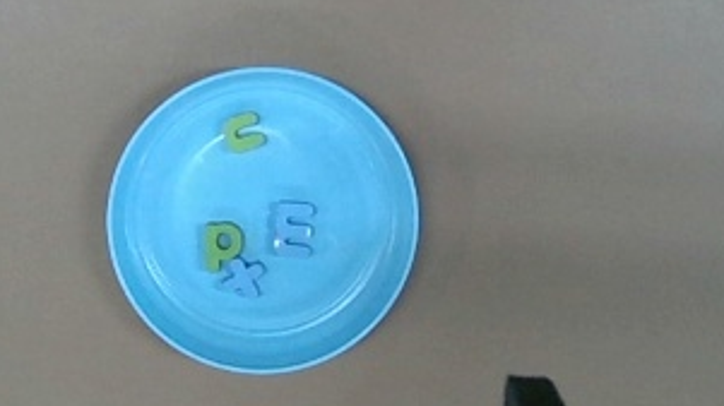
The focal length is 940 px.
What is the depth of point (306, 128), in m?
0.616
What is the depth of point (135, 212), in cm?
60.6
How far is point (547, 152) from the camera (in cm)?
62.9
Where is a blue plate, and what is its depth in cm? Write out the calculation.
Position in the image: (260, 198)
Edges: (153, 329), (371, 111)
Size in the image = √((371 - 153)² + (329 - 111)²) = 308 px
Real size ≈ 19.9 cm
Distance = focal length × real size / size in the image = 940 × 19.9 / 308 = 60.7 cm
